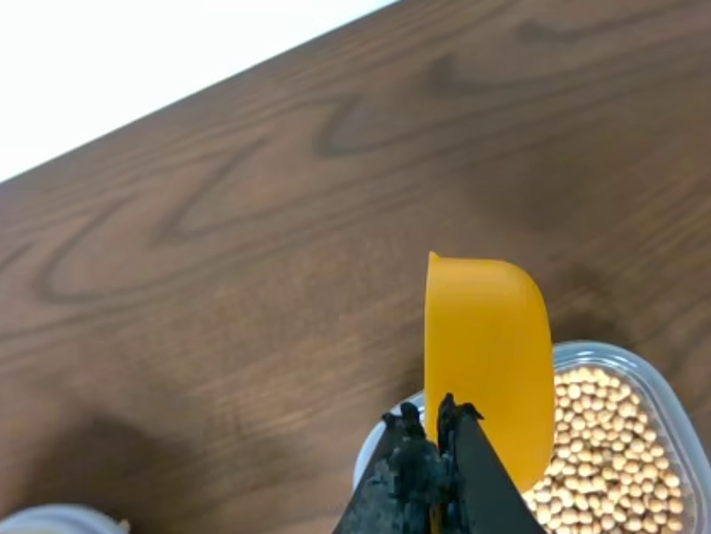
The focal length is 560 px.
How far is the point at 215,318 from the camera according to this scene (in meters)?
0.399

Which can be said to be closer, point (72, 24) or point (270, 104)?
point (72, 24)

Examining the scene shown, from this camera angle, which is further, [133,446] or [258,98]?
[258,98]

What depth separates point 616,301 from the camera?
327 mm

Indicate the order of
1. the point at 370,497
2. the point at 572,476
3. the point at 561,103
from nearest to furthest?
the point at 370,497
the point at 572,476
the point at 561,103

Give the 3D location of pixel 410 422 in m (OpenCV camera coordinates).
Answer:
(0.009, 0.026, 0.091)

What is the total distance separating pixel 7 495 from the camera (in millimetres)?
405

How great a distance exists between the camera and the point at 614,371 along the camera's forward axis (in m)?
0.259

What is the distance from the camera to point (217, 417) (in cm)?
37.9

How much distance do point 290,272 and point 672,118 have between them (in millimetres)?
281

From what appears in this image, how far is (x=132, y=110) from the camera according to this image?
456mm

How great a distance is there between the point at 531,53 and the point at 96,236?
35.4 cm

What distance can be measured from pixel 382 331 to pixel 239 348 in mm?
100

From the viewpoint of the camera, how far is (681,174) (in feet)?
1.107

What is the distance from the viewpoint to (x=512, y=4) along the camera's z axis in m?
0.405

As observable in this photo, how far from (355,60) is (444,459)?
396 mm

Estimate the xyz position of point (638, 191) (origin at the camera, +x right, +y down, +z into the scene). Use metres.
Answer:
(0.185, -0.049, 0.342)

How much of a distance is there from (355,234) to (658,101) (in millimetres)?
227

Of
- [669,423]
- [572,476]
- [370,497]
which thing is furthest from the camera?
[572,476]

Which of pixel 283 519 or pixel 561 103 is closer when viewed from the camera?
pixel 283 519

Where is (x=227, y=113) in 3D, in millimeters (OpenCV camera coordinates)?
(-98, -120, 444)

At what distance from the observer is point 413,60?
0.414 meters

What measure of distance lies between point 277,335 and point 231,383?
1.72 inches
